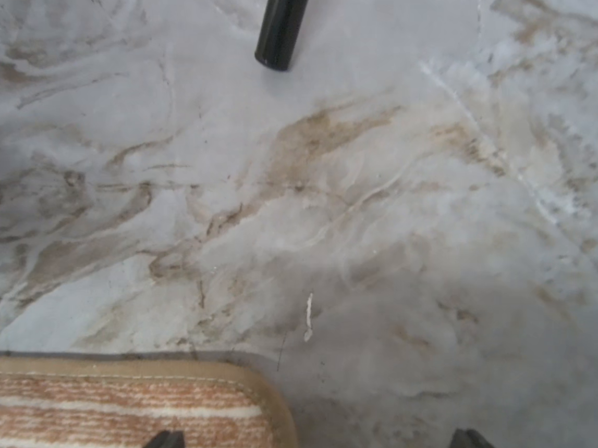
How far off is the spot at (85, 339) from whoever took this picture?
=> about 14.6 centimetres
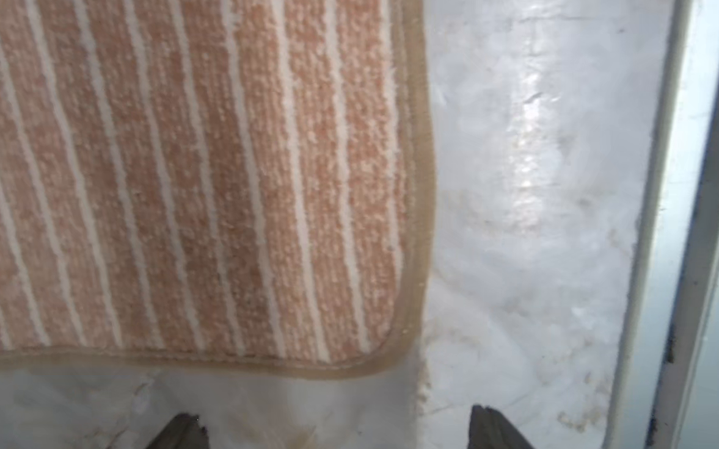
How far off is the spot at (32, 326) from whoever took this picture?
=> about 13.1 centimetres
